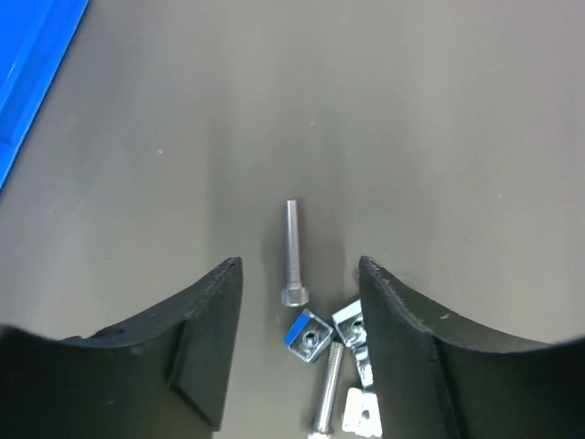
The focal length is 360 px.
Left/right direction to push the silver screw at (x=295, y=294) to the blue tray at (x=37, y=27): left.
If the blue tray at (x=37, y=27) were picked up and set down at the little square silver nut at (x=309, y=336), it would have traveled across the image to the right.
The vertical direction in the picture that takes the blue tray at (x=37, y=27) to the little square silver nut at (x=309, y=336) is down.
